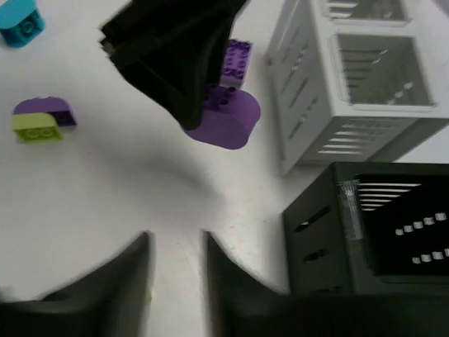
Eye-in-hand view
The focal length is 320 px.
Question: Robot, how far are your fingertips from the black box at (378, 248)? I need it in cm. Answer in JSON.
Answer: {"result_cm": 27.6}

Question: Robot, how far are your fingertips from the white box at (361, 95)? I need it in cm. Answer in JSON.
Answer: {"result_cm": 32.2}

